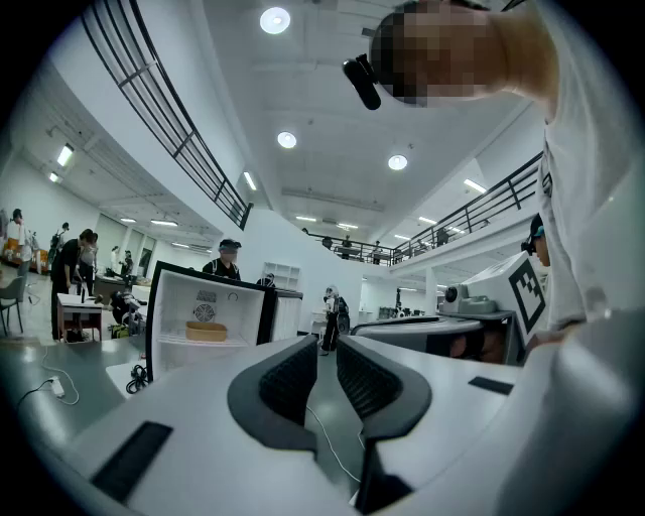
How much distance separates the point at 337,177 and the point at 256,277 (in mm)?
3957

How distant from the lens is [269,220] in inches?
180.24

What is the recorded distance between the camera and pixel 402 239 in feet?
20.602

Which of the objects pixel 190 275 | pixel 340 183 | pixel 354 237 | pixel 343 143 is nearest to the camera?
pixel 190 275

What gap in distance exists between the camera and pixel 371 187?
4.764 meters

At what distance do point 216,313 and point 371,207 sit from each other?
6021 millimetres

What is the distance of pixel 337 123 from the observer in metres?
2.949

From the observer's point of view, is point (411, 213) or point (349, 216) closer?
point (411, 213)

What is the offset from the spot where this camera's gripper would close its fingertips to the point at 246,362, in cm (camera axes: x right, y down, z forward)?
(-4.9, 0.0, -4.4)

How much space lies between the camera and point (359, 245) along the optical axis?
21.416 ft

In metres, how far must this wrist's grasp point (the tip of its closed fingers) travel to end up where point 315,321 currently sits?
4.185

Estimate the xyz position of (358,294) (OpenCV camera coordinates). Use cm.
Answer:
(102.8, 107.8, 465.9)

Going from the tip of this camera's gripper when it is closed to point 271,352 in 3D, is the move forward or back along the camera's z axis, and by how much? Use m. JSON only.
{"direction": "back", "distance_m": 0.028}

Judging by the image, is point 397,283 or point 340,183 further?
point 397,283

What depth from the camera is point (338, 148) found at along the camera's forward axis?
3.625 meters

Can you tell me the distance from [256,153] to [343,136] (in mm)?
2532

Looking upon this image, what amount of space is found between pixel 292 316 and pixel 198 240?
5.090 m

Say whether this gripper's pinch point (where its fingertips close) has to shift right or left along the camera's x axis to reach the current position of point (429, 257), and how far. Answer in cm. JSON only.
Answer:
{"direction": "right", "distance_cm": 287.8}

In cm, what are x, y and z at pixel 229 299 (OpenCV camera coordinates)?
(-46.9, 19.2, 65.9)

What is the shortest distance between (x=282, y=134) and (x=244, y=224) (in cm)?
279.2

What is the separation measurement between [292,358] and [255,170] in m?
5.527

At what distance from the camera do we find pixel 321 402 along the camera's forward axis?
110.0 centimetres

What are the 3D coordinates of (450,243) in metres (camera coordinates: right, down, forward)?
(3.020, -0.415, 3.055)

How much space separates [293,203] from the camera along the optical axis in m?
6.144

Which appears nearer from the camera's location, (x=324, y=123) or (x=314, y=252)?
(x=324, y=123)

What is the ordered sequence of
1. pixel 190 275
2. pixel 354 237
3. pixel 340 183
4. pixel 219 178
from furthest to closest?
pixel 354 237, pixel 340 183, pixel 219 178, pixel 190 275

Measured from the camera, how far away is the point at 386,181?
4.376 m
